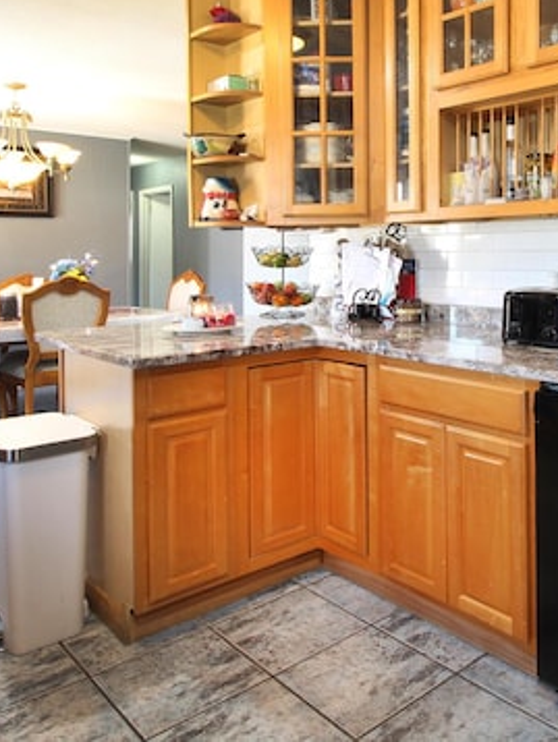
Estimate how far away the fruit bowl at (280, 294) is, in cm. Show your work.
Opposite edges: (248, 293), (314, 296)
Real size: about 27.3 cm
Size in pixels = sqrt((314 - 248)^2 + (296 - 293)^2) = 66 px
Focal length: about 700 px
Distance from the camera = focal length * real size / size in pixels = 700 * 27.3 / 66 = 289.5 cm
